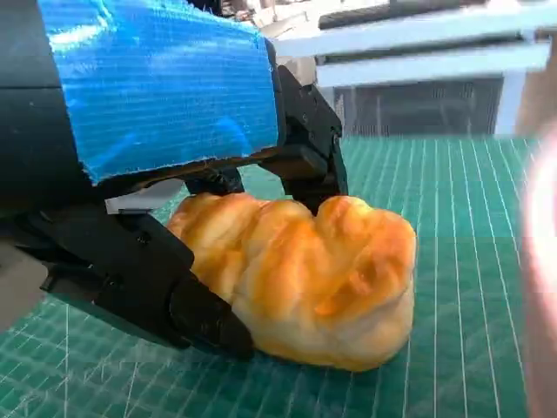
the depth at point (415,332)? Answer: Estimated at 14.1 centimeters.
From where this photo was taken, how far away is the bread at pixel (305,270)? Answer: That's 11.0 centimeters.
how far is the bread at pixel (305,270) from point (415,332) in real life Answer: I'd say 6.5 centimeters.
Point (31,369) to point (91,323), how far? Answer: Best guess: 2.9 centimeters.
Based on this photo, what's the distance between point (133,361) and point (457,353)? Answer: About 13.4 centimeters, straight-line.
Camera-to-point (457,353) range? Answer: Roughly 13.0 centimeters from the viewpoint.
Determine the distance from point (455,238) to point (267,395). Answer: Roughly 13.2 centimeters in a straight line.
